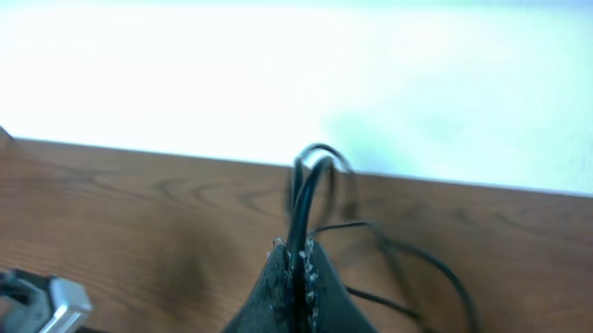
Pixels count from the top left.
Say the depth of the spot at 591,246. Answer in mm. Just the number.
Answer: 507
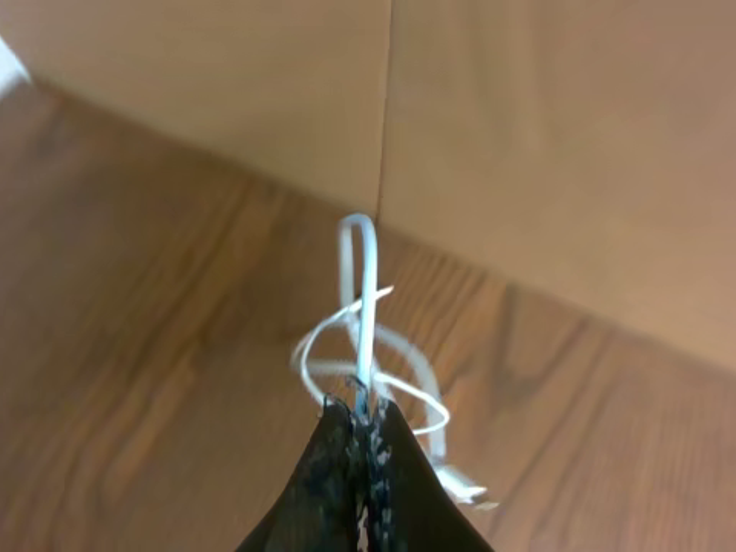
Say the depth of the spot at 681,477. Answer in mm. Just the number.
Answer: 332
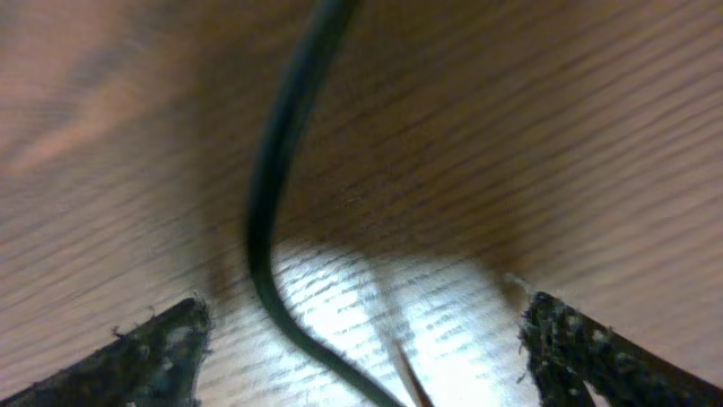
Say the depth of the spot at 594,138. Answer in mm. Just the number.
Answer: 91
